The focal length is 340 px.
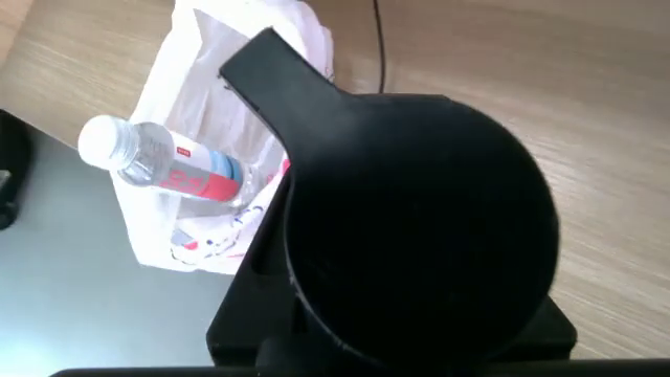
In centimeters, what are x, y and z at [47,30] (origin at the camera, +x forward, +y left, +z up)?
(61.8, 52.1, 28.3)

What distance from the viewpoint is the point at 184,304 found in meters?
1.22

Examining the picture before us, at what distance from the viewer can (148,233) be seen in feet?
1.15

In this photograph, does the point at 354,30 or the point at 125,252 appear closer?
the point at 354,30

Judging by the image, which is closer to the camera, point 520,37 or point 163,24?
point 520,37

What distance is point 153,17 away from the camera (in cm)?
55.1

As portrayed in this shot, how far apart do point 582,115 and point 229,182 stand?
36.6 cm

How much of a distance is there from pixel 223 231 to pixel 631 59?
43.8 centimetres

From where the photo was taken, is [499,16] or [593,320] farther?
[499,16]

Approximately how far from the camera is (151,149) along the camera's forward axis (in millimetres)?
274

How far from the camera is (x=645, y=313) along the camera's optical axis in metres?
0.29

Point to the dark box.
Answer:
[251,319]

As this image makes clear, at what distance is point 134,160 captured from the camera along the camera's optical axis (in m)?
0.27

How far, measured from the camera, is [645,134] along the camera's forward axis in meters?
0.32

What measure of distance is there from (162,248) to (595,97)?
452 mm

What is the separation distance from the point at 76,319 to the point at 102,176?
58.1 centimetres

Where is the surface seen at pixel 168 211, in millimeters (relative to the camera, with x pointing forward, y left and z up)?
(409, 199, -29)

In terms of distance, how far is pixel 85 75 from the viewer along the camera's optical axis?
566 mm
